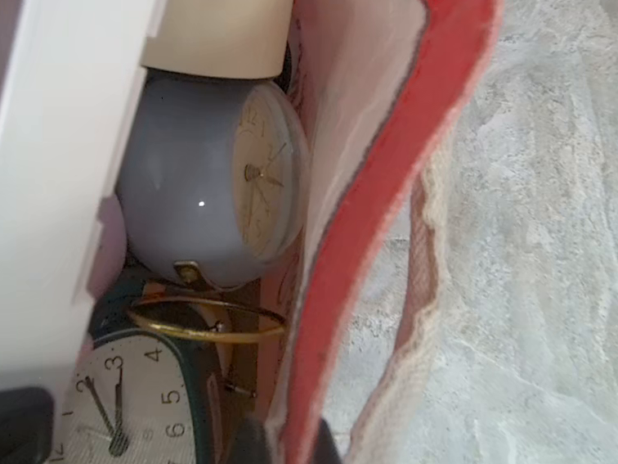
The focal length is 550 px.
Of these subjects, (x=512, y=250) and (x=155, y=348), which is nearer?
(x=155, y=348)

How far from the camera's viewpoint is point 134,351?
22.7 cm

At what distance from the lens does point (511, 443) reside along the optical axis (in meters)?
0.333

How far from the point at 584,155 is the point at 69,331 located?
1.043 ft

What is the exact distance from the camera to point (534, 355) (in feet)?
1.096

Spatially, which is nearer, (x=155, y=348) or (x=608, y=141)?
(x=155, y=348)

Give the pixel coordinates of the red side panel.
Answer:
(437, 65)

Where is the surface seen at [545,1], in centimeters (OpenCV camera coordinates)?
(15.2, -13.9, 33.7)

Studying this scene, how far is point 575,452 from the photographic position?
335mm

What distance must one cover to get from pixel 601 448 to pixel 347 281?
1.030ft

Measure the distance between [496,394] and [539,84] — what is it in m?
0.174

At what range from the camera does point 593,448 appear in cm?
33.5

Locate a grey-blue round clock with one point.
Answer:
(200, 186)

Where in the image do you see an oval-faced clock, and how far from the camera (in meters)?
(132, 459), 0.229 meters

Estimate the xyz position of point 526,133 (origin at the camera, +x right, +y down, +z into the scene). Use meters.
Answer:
(0.133, -0.058, 0.335)

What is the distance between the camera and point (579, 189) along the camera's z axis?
33.6 centimetres

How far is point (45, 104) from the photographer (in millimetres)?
89

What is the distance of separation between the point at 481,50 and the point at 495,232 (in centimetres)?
26.4

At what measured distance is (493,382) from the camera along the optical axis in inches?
13.13
